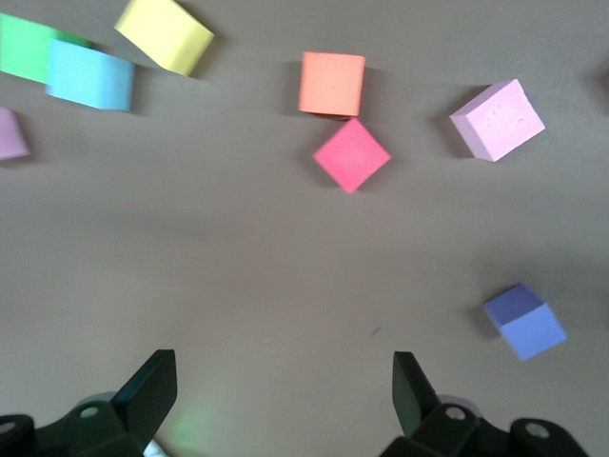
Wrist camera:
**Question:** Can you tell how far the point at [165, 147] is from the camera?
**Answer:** 483 millimeters

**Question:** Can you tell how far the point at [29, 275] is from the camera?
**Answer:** 555 millimeters

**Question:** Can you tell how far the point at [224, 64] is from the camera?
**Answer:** 448 millimeters

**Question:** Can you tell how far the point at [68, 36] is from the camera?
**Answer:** 420 millimeters

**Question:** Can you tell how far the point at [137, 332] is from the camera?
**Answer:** 571 millimeters

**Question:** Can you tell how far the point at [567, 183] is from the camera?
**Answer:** 460 millimeters

